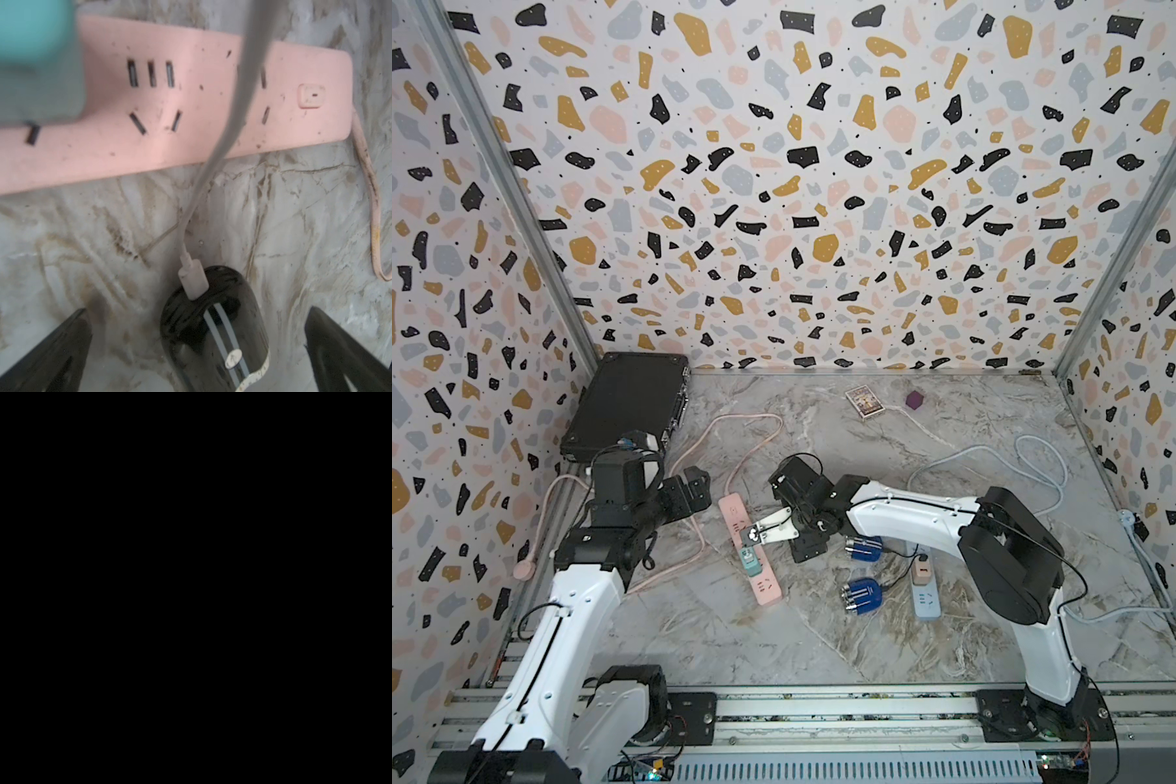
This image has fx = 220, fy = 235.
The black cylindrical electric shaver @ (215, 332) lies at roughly 10 centimetres from the camera.
